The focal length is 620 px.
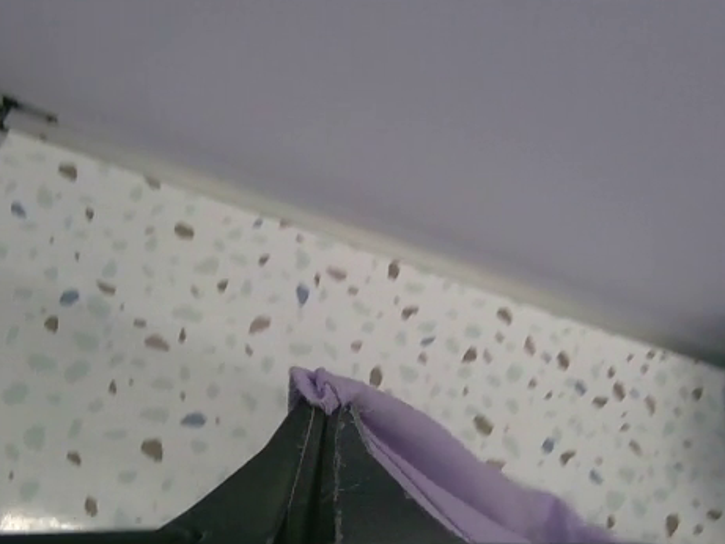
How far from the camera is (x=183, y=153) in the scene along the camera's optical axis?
23.61 inches

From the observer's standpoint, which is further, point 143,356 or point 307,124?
point 307,124

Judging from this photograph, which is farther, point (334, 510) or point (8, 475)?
point (8, 475)

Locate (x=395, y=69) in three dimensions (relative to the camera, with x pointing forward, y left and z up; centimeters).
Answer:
(49.0, -2.6, 15.8)

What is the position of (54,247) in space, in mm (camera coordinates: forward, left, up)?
(519, 262, 20)

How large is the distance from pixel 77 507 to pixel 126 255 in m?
0.213

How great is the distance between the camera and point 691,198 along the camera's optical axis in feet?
1.810

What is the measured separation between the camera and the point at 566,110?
1.627 ft

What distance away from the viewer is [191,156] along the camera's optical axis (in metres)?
0.601

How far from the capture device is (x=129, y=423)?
468 millimetres

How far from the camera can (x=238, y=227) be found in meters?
0.588

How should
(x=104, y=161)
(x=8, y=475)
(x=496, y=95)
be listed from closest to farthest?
1. (x=8, y=475)
2. (x=496, y=95)
3. (x=104, y=161)

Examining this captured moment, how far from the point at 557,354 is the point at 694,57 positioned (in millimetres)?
313

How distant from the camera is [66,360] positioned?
0.476 metres

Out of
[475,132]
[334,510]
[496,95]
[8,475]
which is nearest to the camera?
[334,510]

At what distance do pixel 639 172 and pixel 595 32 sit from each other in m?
0.147

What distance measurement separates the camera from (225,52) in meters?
0.503

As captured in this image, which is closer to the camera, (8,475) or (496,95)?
(8,475)

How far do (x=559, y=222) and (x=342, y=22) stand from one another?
0.932ft

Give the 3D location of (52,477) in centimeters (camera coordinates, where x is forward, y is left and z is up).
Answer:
(43.3, 22.5, -14.9)

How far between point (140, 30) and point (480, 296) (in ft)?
1.312

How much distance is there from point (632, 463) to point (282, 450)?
0.600 meters

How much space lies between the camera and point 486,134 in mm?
528
